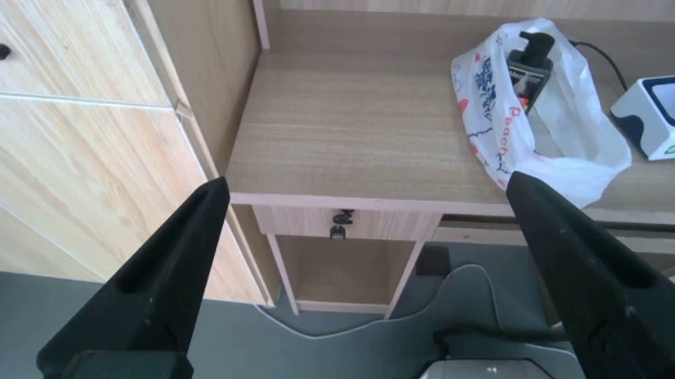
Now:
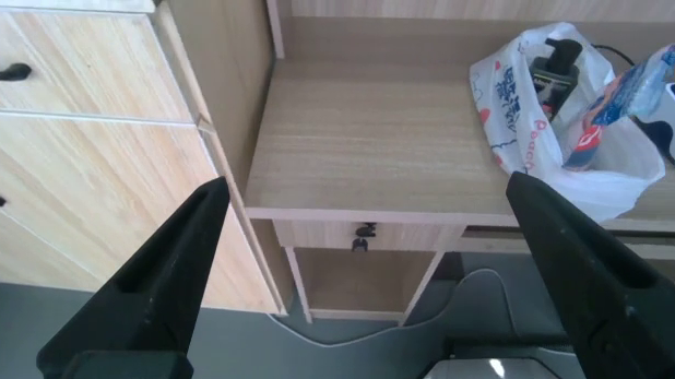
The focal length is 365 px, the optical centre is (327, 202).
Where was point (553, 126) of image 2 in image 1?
[527, 115]
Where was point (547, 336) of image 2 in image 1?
[533, 332]
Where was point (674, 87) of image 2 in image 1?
[646, 83]
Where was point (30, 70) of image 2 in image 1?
[9, 51]
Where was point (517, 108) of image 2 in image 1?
[493, 96]
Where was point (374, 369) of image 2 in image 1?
[359, 361]
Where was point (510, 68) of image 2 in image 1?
[488, 58]
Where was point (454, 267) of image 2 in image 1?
[442, 261]
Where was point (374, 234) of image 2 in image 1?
[351, 221]
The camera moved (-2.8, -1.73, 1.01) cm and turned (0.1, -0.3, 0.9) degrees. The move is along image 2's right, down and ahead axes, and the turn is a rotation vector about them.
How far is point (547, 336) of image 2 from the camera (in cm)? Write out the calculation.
In image 1: (533, 332)
Lens distortion: small
With the camera's turn undone = (533, 332) rotated by (-0.1, 0.3, -0.9) degrees = (538, 330)
Shift in x = 538 - 547 = -9 px, too small to triangulate
Estimated depth ~ 101.2 cm
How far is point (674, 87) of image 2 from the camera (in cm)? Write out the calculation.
In image 1: (646, 83)
Lens distortion: too large to triangulate
Estimated depth ~ 49.6 cm
